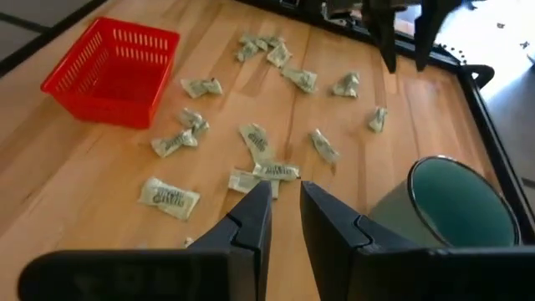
What sign is the red bin at (x=113, y=71)'s horizontal offset from centre if rightward counts as positive, positive or negative? Answer in JSON.
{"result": "negative"}
If each half of the frame held a separate inventory, which half's inventory, right or left, would be missing the red bin at (x=113, y=71)? Answer in JSON.
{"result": "right"}
